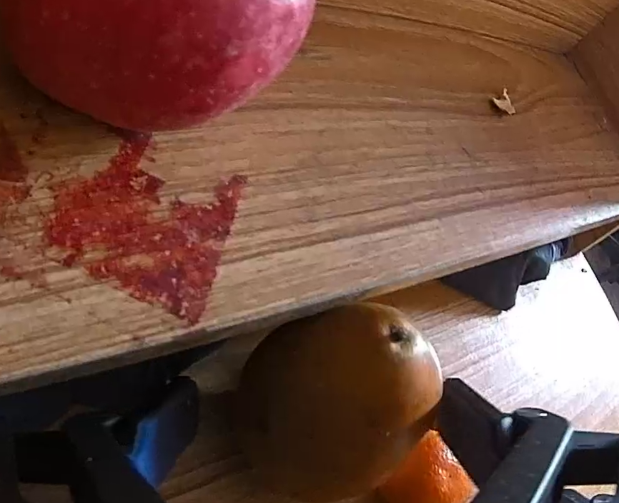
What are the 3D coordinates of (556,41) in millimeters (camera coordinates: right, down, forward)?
(141, -121, 263)

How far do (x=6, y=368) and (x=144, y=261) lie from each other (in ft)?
0.118

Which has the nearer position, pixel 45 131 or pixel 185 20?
pixel 185 20

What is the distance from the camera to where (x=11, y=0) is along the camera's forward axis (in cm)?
8.0

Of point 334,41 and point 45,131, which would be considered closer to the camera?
point 45,131

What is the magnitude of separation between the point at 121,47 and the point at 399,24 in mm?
142

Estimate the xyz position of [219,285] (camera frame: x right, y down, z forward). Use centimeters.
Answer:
(-1.9, 0.7, 11.1)

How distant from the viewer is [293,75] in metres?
0.153

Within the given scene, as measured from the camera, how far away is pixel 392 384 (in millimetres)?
115

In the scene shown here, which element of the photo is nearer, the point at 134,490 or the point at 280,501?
the point at 134,490

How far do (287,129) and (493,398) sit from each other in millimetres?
154

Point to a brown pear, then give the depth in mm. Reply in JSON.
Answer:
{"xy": [339, 400], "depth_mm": 115}

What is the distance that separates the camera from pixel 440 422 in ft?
0.411

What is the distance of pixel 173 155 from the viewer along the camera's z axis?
120 mm

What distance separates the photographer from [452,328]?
0.750ft

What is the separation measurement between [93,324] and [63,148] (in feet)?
0.133

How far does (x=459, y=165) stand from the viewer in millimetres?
172

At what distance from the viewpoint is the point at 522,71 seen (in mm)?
234

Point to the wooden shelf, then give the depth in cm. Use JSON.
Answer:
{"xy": [421, 136], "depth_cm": 16.9}
